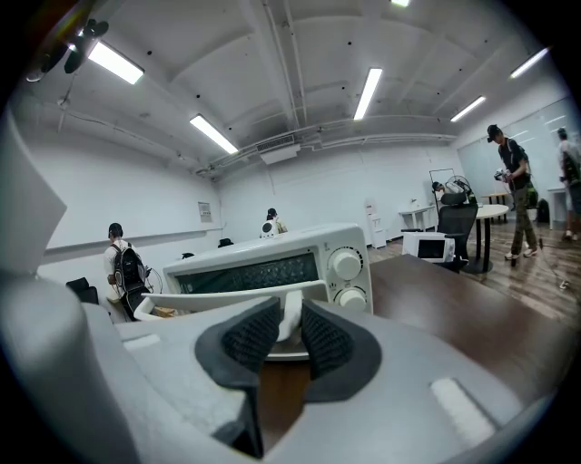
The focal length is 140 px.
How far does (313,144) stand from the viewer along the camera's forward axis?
3065 millimetres

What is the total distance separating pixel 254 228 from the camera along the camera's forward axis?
3880 millimetres

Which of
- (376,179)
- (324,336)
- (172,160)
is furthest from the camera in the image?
(376,179)

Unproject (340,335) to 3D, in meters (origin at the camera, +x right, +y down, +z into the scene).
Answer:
(0.027, 0.056, 0.061)

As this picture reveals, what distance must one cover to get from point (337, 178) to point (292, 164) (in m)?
1.270

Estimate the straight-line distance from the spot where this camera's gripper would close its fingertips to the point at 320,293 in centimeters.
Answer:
3.9

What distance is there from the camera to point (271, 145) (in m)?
2.852

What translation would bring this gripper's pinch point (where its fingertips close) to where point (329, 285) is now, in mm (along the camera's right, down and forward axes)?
(64, 28, 89)

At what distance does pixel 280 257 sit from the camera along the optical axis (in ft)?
0.691

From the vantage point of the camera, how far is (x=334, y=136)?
10.010 feet

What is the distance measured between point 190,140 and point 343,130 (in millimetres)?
3699

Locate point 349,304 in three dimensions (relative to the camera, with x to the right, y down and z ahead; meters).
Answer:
(0.086, 0.108, 0.180)

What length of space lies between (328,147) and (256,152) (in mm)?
1846

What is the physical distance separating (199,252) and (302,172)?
336.7cm

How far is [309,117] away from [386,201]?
2.921 metres

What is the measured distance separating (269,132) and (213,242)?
3277 mm

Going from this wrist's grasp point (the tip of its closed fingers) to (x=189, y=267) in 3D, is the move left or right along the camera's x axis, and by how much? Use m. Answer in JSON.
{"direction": "left", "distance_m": 0.194}

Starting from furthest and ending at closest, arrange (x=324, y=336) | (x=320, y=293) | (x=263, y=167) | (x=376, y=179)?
(x=263, y=167) > (x=376, y=179) > (x=320, y=293) > (x=324, y=336)

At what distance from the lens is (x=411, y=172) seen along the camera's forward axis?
2.967 metres

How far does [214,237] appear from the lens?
3621 mm

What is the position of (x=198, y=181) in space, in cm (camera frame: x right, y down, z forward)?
(-254.2, -138.1, 319.9)

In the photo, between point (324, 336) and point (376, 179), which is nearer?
point (324, 336)

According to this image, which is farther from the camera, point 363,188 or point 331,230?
point 363,188

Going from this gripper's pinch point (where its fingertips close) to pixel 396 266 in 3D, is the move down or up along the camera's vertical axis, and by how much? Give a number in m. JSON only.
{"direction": "down", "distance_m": 0.111}

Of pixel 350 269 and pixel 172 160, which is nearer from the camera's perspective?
pixel 350 269

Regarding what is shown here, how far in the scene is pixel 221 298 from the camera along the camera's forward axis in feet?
0.436

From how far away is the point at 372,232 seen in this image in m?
3.262
